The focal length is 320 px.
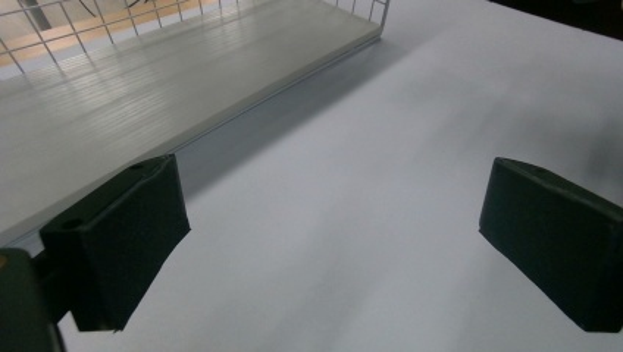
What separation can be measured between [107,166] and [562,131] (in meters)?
0.369

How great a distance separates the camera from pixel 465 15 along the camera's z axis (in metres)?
0.437

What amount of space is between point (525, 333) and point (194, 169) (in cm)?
22.6

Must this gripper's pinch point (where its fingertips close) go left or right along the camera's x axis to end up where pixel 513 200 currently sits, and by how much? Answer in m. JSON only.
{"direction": "right", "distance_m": 0.034}

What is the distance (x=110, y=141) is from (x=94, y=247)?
19.1 cm

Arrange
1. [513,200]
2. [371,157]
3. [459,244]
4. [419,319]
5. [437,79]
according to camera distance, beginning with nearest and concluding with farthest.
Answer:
[513,200] → [419,319] → [459,244] → [371,157] → [437,79]

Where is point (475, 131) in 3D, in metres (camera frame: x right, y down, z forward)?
(0.143, -0.040, 0.278)

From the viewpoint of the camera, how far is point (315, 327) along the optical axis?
0.165 m

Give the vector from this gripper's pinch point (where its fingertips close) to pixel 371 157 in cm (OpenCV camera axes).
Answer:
(3.6, -1.6, 13.7)

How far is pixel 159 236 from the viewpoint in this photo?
82 mm

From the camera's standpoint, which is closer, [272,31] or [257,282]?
[257,282]

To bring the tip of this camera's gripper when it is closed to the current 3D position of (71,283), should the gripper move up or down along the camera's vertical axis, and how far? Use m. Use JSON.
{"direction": "down", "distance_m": 0.019}

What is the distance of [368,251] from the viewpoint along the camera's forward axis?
196 mm

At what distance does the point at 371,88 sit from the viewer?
1.017ft

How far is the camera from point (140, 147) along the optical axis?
21.9cm

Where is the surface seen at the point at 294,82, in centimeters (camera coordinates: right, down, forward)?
(-1.6, -8.8, 30.1)

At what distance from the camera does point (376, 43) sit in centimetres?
37.0

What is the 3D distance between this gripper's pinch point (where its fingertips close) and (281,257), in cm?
9.5

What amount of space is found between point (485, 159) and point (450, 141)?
0.100 feet

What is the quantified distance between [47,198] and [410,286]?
220 millimetres

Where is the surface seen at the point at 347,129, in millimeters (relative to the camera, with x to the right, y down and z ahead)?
(30, -39, 268)

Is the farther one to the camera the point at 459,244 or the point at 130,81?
the point at 130,81

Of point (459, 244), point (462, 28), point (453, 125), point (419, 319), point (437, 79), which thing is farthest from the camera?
point (462, 28)

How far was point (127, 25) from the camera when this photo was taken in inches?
14.13

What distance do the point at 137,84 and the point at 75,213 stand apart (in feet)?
0.782

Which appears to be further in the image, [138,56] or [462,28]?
[462,28]

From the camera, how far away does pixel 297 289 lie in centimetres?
17.8
